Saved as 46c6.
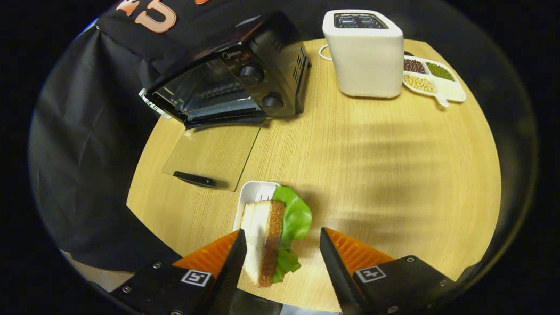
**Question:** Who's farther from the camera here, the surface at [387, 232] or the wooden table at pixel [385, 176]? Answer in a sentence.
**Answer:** The wooden table at pixel [385, 176] is further away.

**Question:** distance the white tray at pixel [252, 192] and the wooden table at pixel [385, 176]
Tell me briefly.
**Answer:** 20.5 centimetres or so.

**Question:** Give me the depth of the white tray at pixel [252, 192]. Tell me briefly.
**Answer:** Somewhere near 26.2 centimetres.

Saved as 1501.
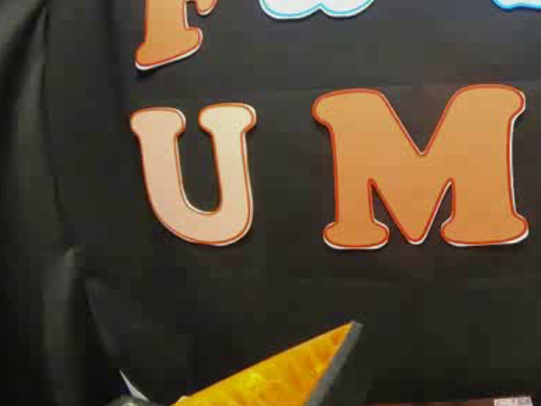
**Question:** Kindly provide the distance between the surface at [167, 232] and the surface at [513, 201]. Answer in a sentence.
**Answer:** I'd say 66.8 centimetres.

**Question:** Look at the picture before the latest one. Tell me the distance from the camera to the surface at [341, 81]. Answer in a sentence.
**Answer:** The surface at [341, 81] sits about 27.4 centimetres away.

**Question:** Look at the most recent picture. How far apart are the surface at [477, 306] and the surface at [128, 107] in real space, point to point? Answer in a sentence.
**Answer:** The distance is about 80.7 centimetres.

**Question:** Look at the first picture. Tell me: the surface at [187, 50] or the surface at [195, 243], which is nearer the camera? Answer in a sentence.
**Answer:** The surface at [195, 243] is closer to the camera.

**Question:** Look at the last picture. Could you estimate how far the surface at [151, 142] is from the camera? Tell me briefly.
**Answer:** About 92.0 centimetres from the camera.

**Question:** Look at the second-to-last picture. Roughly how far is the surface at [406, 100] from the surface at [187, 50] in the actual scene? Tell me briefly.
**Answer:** About 96.4 centimetres.

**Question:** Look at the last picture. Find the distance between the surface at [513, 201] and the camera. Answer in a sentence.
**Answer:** The camera is 65.1 centimetres from the surface at [513, 201].

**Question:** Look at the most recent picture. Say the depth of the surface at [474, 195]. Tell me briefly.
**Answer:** Close to 67.2 centimetres.

